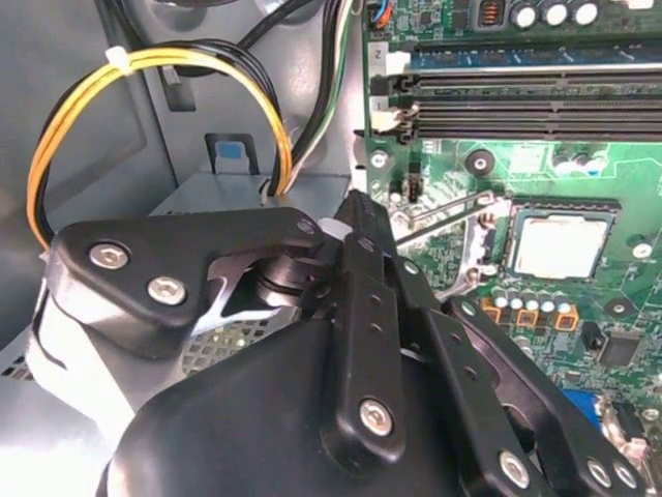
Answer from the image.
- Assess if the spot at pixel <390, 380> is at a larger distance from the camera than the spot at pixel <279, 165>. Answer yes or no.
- no
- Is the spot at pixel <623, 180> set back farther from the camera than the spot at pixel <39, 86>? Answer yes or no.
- yes
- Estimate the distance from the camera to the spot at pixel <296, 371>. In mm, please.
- 75 millimetres
